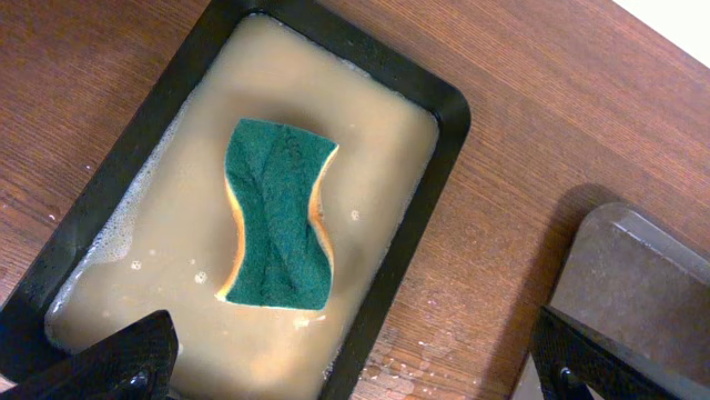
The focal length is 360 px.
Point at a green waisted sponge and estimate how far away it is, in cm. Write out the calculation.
Location: (280, 156)
Endpoints: (273, 305), (284, 125)
Apparent size = √((284 - 273)² + (305 - 125)²) = 180 px
Real size ≈ 11.3 cm
Distance from the camera = focal length × real size / apparent size = 360 × 11.3 / 180 = 22.6 cm
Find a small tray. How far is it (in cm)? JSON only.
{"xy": [30, 355], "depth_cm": 20.1}
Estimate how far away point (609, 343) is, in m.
0.075
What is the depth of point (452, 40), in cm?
31.2
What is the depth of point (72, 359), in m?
0.068
